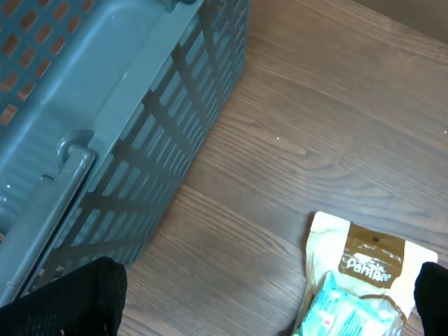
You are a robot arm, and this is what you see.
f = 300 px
- left or right from the fingertips to the beige snack pouch: right
- gripper lateral delta to the grey plastic basket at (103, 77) (centimetres; use signs: + is right): -23
